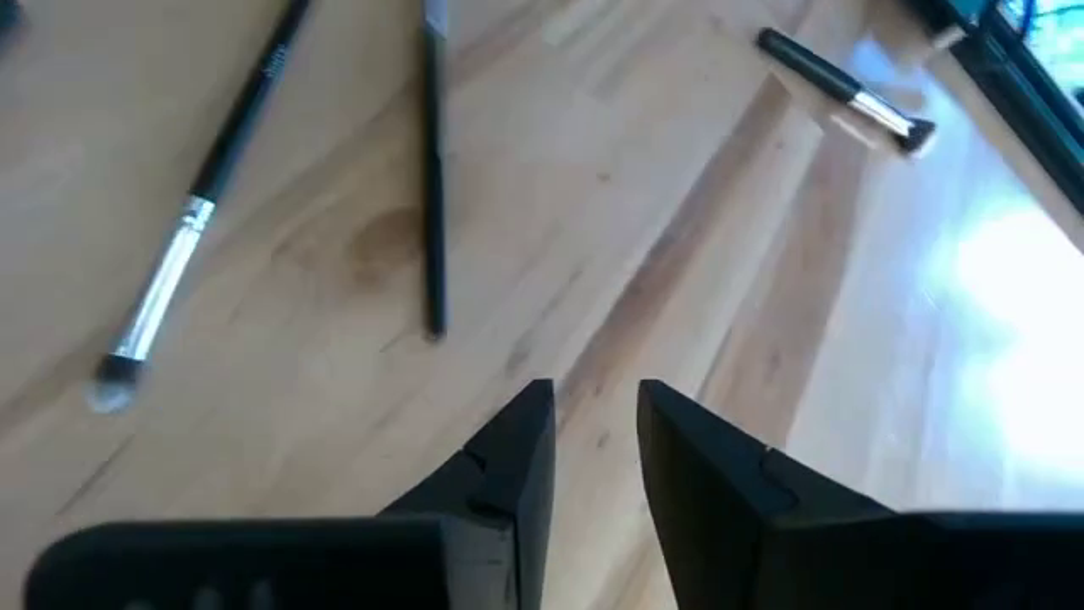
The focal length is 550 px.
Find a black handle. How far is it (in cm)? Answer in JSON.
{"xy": [834, 82], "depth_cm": 30.7}
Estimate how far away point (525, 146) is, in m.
0.195
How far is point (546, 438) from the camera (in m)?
0.081
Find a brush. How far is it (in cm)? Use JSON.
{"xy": [912, 129], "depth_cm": 33.1}
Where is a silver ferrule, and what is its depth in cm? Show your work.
Pixel: (138, 339)
Edge pixels: (128, 358), (206, 200)
Apparent size = sqrt((206 - 128)^2 + (358 - 200)^2) = 176 px
True size ≈ 4.2 cm
Distance = focal length * true size / apparent size = 550 * 4.2 / 176 = 13.1 cm
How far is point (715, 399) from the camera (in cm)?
20.2
